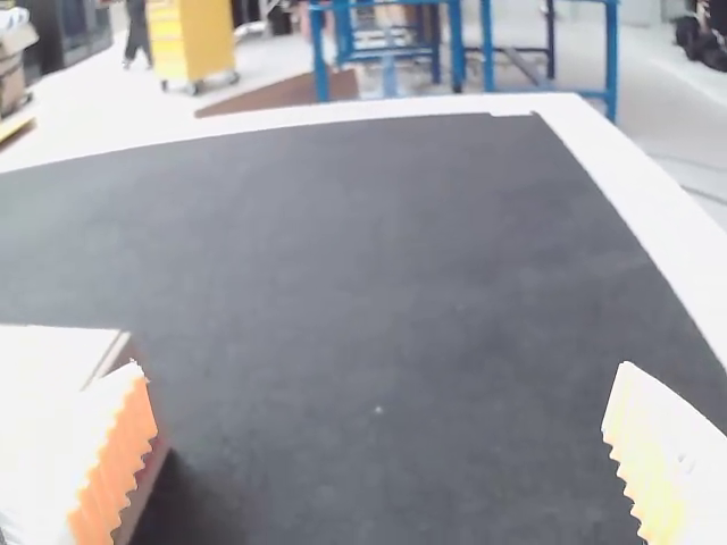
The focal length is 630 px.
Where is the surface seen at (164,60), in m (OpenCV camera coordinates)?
(-1.724, -1.873, 4.624)

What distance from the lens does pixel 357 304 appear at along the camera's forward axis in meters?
0.495

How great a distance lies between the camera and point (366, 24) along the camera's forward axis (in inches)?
210.54

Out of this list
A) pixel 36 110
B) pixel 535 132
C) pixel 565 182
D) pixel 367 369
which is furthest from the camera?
pixel 36 110

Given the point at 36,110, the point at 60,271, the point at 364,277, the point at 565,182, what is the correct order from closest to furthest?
the point at 364,277
the point at 60,271
the point at 565,182
the point at 36,110

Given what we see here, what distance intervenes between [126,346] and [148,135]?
2.618ft

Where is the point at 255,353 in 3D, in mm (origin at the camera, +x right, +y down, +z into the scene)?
(-85, 49, 448)

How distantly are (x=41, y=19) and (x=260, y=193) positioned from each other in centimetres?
732.7

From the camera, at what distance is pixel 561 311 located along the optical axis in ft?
1.525

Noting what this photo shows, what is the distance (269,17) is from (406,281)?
23.179 feet

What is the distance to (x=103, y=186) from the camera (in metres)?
0.803

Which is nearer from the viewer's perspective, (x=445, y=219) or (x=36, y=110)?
(x=445, y=219)

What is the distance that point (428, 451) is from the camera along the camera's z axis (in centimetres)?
35.4

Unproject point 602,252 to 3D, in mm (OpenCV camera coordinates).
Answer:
(211, -31, 540)

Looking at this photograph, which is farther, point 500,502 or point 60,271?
point 60,271

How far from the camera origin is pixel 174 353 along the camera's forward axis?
0.454 metres

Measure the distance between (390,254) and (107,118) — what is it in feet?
14.512

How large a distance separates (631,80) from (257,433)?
197.53 inches

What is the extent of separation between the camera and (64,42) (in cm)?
632.9

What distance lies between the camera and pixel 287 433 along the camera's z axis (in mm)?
376

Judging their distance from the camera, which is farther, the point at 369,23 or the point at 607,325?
the point at 369,23

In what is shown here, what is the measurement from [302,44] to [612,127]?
5.730 metres

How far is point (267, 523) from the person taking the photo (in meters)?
0.313
